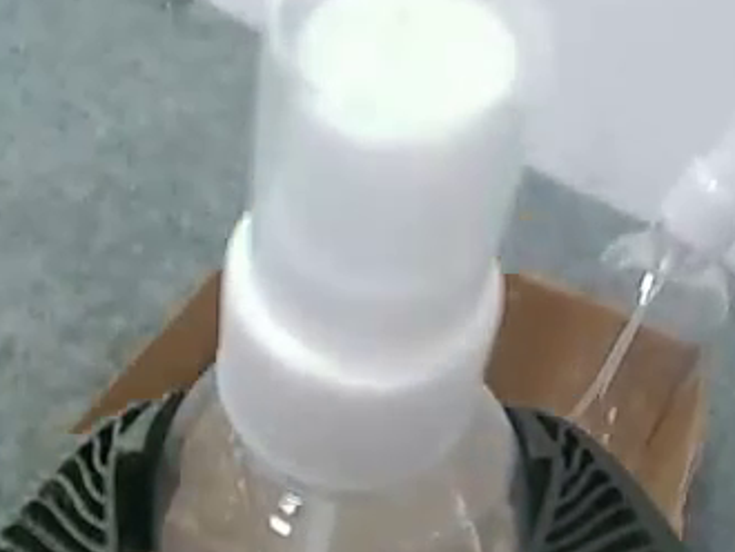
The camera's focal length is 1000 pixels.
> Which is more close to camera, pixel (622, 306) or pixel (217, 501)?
Pixel (217, 501)
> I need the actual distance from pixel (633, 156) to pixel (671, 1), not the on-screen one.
7.0 centimeters
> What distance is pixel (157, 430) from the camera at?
11.9 centimeters
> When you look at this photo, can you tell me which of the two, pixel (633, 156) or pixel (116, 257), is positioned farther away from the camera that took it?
Pixel (633, 156)
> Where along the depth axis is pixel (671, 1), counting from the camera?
39.8 centimeters
